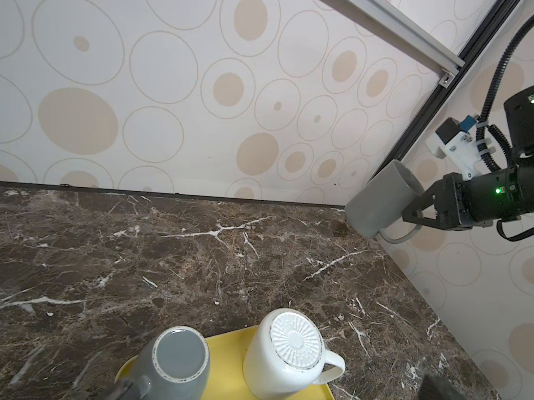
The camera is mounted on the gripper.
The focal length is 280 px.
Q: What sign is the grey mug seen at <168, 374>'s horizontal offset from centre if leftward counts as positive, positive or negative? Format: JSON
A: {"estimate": "positive"}
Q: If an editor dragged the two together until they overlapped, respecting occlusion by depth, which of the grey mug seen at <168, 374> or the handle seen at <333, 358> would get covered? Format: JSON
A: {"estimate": "the handle"}
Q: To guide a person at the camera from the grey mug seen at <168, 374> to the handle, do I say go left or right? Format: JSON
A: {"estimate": "right"}
